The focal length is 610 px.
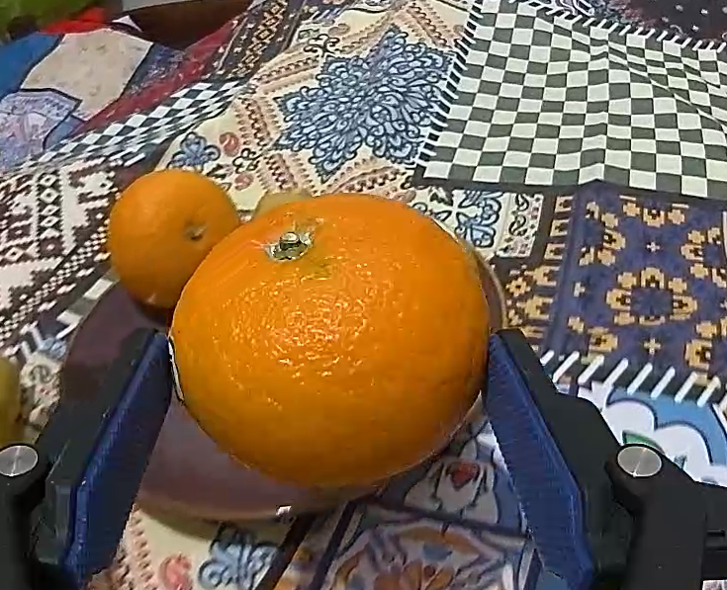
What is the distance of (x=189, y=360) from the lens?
0.11m

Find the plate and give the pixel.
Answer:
[101,356]

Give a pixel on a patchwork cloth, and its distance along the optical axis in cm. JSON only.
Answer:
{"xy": [635, 88], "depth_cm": 34.8}

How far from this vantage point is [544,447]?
0.09 metres

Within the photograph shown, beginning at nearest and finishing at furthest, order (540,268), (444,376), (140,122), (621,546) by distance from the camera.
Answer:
1. (621,546)
2. (444,376)
3. (540,268)
4. (140,122)

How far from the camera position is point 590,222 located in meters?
0.28

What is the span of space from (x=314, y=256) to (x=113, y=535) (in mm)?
58

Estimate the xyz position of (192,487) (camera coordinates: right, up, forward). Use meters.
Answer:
(-0.059, -0.070, 0.204)

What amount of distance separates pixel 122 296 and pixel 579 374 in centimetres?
21.7

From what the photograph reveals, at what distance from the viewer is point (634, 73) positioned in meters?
0.36

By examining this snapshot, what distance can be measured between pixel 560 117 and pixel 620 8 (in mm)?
153

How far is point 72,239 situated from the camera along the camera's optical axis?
1.083ft

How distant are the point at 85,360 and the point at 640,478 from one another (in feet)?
0.80

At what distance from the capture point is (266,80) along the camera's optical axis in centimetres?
42.3

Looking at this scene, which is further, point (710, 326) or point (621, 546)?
point (710, 326)

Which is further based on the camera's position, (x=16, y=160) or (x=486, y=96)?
(x=16, y=160)

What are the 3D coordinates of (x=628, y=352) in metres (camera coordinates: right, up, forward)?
(0.104, -0.025, 0.225)

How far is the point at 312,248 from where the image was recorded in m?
0.11

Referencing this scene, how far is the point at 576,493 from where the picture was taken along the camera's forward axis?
0.08m
